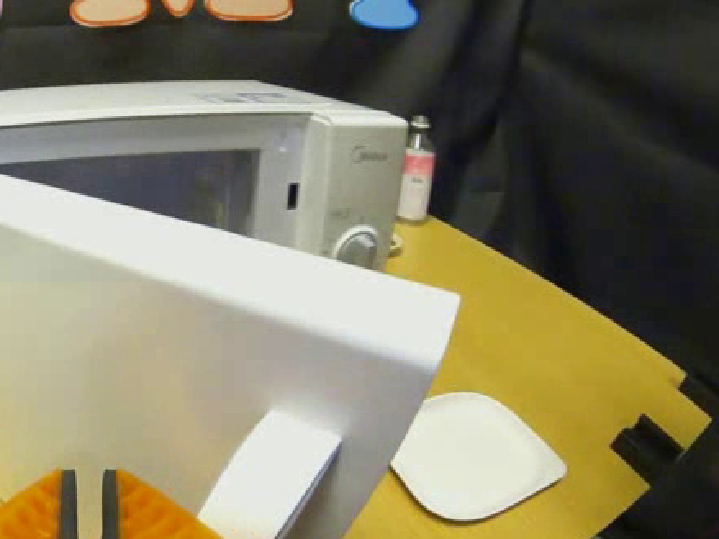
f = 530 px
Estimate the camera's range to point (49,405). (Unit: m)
About 0.174 meters
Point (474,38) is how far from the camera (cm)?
About 101.5 centimeters
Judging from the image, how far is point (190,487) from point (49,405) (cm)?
About 7.0 centimeters
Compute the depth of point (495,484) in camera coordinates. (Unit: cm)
About 38.8 centimeters
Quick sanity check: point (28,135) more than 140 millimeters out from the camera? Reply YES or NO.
YES
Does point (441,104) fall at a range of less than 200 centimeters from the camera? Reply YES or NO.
YES
